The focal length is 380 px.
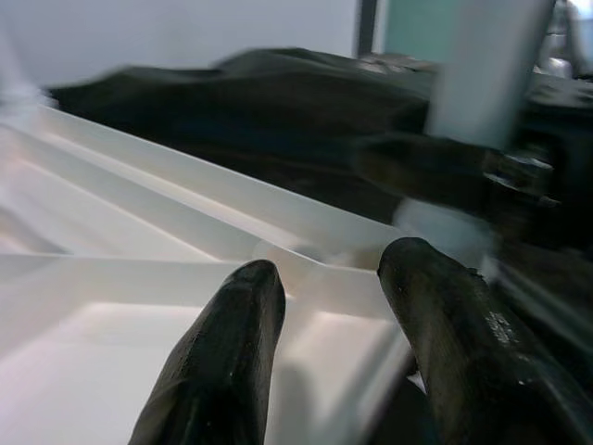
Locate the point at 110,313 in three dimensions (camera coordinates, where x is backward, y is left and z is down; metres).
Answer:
(-0.183, 0.093, 0.045)

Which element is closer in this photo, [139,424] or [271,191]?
[139,424]

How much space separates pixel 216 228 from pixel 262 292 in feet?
0.496

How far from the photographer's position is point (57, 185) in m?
0.297

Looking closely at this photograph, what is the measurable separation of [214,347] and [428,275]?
0.044m

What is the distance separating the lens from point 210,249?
22.3 centimetres

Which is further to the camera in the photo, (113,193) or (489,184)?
(113,193)

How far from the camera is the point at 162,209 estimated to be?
0.248 meters

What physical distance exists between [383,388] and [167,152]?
0.206m

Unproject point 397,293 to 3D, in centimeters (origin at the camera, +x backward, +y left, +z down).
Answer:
(-9.1, -2.3, 1.7)

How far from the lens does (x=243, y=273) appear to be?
8.4 centimetres

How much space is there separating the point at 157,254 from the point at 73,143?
0.185 m

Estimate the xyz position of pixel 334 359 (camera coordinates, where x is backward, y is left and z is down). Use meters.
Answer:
(-0.156, -0.014, 0.056)

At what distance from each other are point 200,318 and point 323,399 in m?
0.091

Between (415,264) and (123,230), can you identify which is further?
(123,230)

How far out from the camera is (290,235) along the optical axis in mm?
204

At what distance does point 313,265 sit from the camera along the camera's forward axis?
0.184 metres

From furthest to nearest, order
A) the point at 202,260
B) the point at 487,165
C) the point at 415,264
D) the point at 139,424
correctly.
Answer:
the point at 202,260, the point at 487,165, the point at 415,264, the point at 139,424

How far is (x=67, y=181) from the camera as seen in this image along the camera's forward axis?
0.989ft

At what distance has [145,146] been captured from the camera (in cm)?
28.0

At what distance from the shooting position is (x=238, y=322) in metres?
0.069

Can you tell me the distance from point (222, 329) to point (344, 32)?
0.877 metres

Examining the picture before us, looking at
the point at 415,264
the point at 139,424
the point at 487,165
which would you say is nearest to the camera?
the point at 139,424
